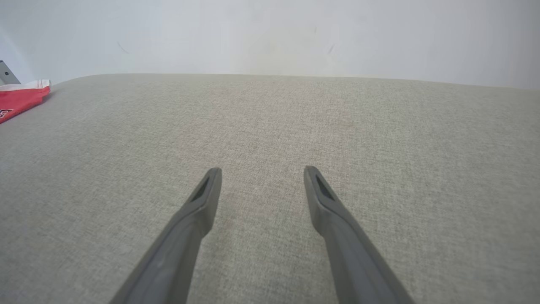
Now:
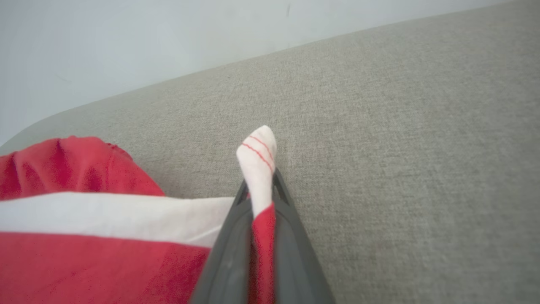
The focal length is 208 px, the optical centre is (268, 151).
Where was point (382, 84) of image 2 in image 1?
[394, 109]
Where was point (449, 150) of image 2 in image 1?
[425, 155]
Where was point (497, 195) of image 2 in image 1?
[447, 184]
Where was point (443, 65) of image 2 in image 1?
[445, 106]
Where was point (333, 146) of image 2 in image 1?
[346, 137]
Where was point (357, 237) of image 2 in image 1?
[347, 185]
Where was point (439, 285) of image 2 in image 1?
[391, 218]
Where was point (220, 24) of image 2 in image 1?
[277, 39]
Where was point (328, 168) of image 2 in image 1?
[338, 148]
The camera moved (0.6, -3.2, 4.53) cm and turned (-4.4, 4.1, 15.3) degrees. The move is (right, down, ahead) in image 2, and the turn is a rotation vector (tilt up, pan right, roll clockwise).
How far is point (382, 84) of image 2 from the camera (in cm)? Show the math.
In image 1: (394, 109)
Lens distortion: small
Corrected for the turn = (394, 109) rotated by (4.4, -4.1, -15.3) degrees = (360, 65)
Disparity in x = 360 − 382 = -22 px
Pixels from centre = 360 − 268 = 92 px
Depth = (focal length × move right − pixels from centre × move ahead) / disparity = (208 × 0.6 − 92 × 4.53) / (-22) = (124.8 − 416.76) / (-22) = -291.96 / (-22) = 13.3 cm
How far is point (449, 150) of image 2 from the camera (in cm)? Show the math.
In image 1: (425, 155)
Lens distortion: small
Corrected for the turn = (425, 155) rotated by (4.4, -4.1, -15.3) degrees = (398, 101)
Disparity in x = 398 − 449 = -51 px
Pixels from centre = 398 − 268 = 130 px
Depth = (focal length × move right − pixels from centre × move ahead) / disparity = (208 × 0.6 − 130 × 4.53) / (-51) = (124.8 − 588.9) / (-51) = -464.1 / (-51) = 9.1 cm
